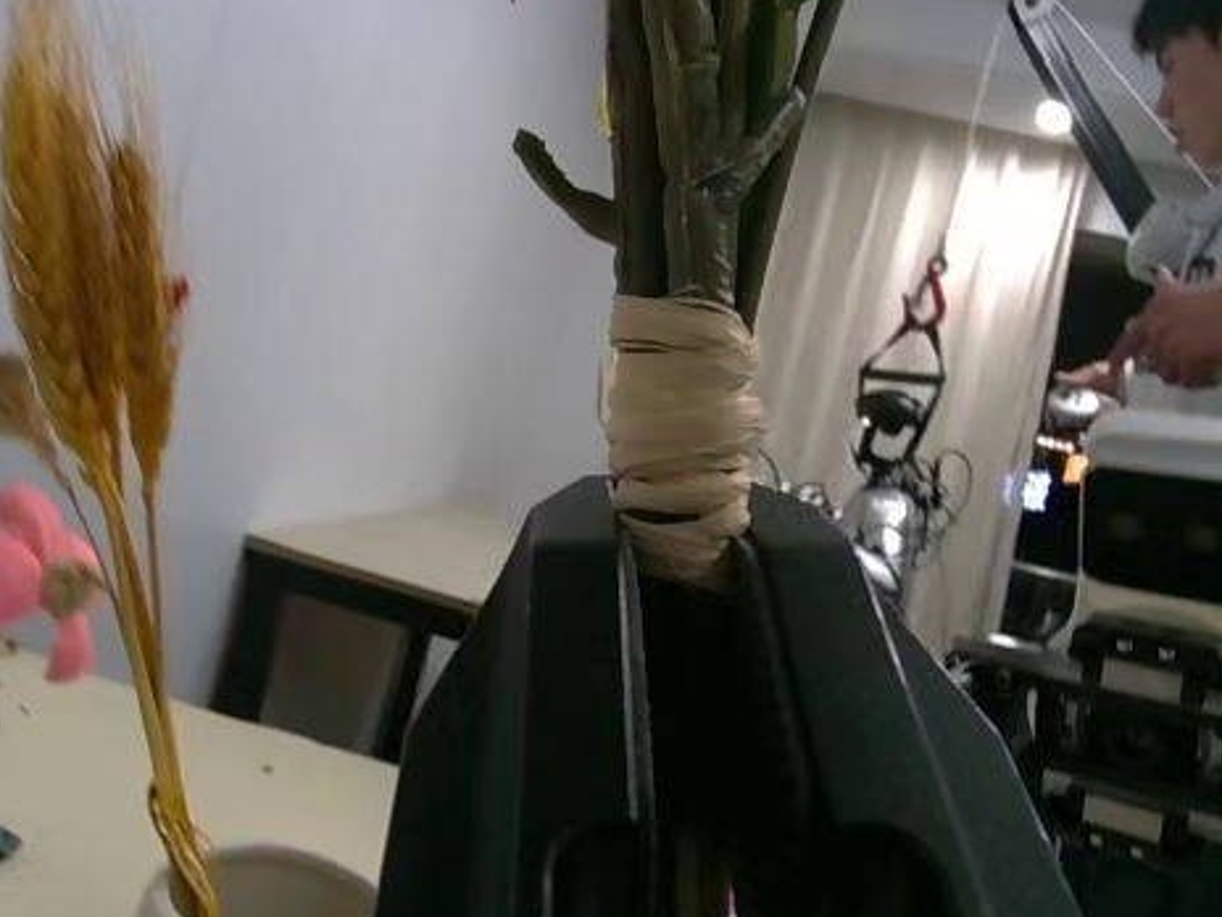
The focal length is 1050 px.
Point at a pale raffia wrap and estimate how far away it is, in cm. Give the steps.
Position in the image: (686, 420)
Opposite edges: (677, 577), (689, 298)
Size in the image = sqrt((689 - 677)^2 + (577 - 298)^2) = 279 px
Physical size: about 2.1 cm
Depth = focal length * physical size / size in the image = 1050 * 2.1 / 279 = 7.9 cm
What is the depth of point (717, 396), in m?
0.077
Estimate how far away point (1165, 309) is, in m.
0.884
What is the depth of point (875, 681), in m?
0.064
